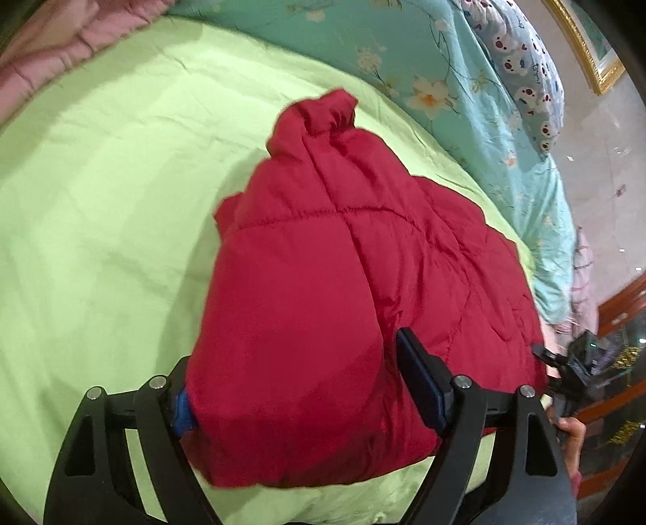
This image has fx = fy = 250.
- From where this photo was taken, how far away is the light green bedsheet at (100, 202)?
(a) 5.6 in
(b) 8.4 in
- (a)
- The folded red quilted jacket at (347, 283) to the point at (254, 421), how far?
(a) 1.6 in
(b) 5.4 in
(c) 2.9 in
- (c)
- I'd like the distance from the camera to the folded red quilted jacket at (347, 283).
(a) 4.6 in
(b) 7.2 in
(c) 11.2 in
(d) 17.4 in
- (a)
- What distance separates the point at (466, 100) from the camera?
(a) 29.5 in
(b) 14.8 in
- (b)
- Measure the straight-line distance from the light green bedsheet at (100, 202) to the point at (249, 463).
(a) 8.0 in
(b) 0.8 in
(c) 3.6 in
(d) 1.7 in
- (a)
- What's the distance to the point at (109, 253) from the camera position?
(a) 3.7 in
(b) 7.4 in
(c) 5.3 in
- (c)
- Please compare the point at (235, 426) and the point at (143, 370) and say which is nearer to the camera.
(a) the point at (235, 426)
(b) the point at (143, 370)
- (a)
